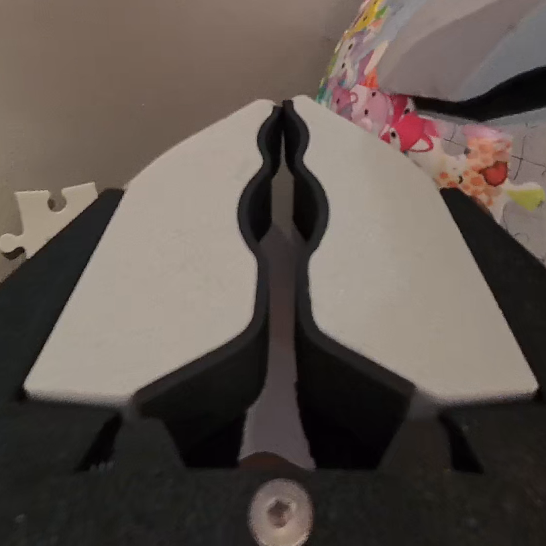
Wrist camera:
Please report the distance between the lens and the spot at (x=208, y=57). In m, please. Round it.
Roughly 0.20 m from the viewpoint.
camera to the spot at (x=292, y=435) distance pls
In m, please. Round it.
The camera is 0.19 m from the spot at (x=292, y=435).
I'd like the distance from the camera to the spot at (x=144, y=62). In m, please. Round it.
0.19 m.
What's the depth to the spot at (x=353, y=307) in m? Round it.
Maybe 0.08 m.
